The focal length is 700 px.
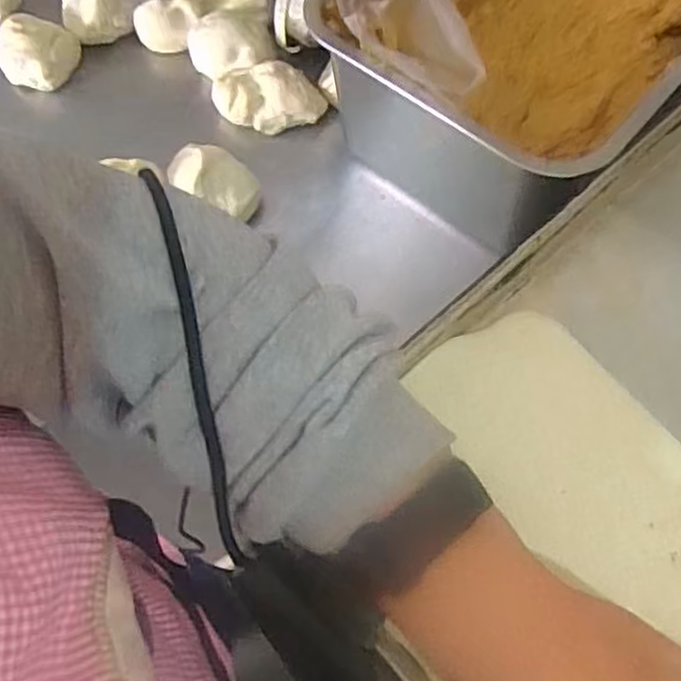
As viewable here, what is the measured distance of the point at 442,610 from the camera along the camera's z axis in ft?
0.852

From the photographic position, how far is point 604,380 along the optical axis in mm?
399

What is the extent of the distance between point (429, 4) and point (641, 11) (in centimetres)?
23.0

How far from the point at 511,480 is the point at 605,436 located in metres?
0.061

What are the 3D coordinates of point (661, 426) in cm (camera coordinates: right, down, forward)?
(18.2, 4.9, 38.9)

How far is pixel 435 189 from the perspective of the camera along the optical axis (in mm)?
607

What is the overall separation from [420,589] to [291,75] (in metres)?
0.528

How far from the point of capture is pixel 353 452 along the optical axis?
254 millimetres

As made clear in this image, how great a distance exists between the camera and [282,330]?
260mm

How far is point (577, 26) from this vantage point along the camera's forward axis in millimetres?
591

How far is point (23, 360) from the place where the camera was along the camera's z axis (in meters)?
0.243

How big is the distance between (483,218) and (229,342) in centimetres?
39.5

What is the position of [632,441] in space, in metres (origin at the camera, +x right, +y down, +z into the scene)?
(0.164, 0.057, 0.386)

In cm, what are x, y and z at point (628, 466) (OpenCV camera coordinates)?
(16.0, 7.0, 38.0)

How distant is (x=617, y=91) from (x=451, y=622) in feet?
1.465

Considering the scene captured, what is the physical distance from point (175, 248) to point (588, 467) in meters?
0.252

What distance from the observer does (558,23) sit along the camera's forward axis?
23.60 inches

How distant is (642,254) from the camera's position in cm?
43.5
